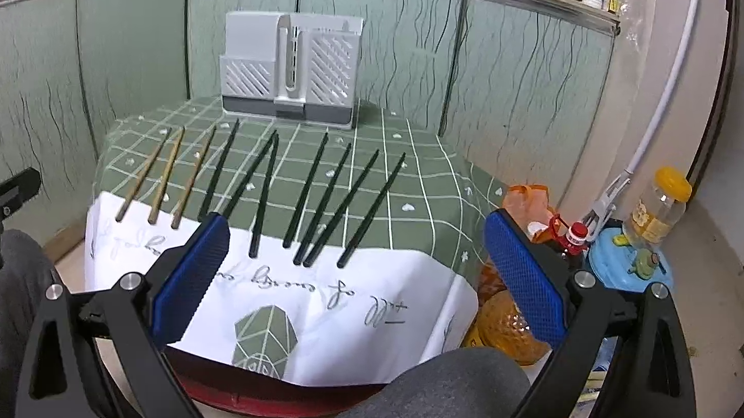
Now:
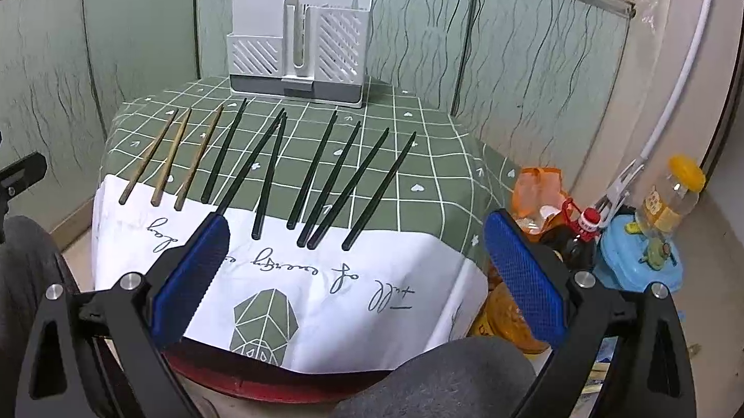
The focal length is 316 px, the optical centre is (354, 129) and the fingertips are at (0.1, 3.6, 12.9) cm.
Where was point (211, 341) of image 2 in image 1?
[212, 356]
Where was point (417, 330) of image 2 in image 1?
[412, 344]
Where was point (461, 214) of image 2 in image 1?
[451, 232]
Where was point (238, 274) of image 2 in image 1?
[238, 291]
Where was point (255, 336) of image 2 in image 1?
[256, 350]
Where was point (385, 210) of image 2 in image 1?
[377, 229]
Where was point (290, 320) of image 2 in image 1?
[290, 335]
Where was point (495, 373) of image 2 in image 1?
[491, 380]
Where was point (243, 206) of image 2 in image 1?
[239, 225]
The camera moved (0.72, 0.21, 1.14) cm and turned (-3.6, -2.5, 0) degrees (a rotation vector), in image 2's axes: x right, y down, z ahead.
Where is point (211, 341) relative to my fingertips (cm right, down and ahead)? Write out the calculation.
In image 1: (212, 356)
Lens distortion: noticeable, but triangulation still works here
Corrected for the turn = (212, 356) rotated by (3.6, 2.5, 0) degrees = (234, 324)
Disparity in x = 234 - 211 = 23 px
Pixels from centre = 234 - 354 = -120 px
Depth = (focal length × move right - pixels from centre × move ahead) / disparity = (316 × 0.72 - (-120) × 1.14) / 23 = (227.52 - (-136.8)) / 23 = 364.32 / 23 = 15.8 cm
Right of the camera ≈ -9.4 cm
Down from the camera ≈ 14.1 cm
From the fingertips = (right, down, depth) - fingertips = (-9.4, 14.1, 15.8) - (0.1, 3.6, 12.9) = (-9.5, 10.5, 2.9) cm
Would closing now pinch that exact spot? no
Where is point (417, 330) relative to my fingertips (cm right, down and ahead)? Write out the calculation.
In image 1: (412, 344)
Lens distortion: too large to triangulate
Depth by eye ≈ 26.9 cm
Right of the camera ≈ 6.4 cm
Down from the camera ≈ 20.5 cm
From the fingertips = (right, down, depth) - fingertips = (6.4, 20.5, 26.9) - (0.1, 3.6, 12.9) = (6.3, 16.9, 14.0) cm
Would closing now pinch that exact spot? no
